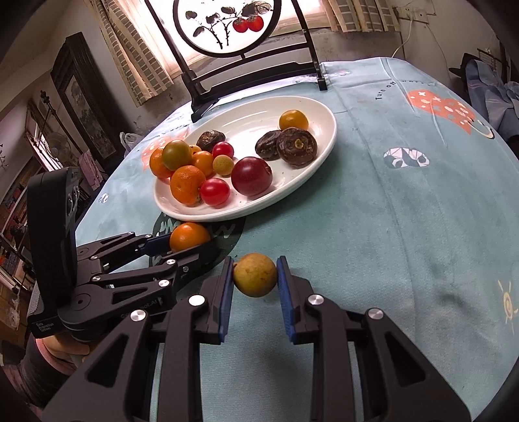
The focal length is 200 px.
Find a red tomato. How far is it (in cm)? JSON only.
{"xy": [215, 191], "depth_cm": 19.9}
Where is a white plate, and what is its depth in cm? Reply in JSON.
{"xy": [244, 123], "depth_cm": 32.3}
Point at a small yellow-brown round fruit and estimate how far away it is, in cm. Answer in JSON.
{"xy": [255, 274], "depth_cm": 10.4}
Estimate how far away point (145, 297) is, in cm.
9.3
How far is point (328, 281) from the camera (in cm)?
12.8
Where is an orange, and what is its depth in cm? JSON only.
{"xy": [186, 180], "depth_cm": 20.8}
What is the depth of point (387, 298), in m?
0.102
